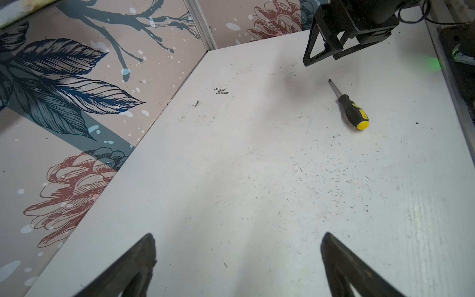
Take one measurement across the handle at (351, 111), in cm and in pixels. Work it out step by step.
True size: about 8.0 cm
Endpoints: (338, 98), (367, 127)
Size in pixels = sqrt((367 - 338)^2 + (127 - 98)^2) = 41 px
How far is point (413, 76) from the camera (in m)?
0.320
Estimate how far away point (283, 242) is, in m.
0.244
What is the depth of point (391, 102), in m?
0.308
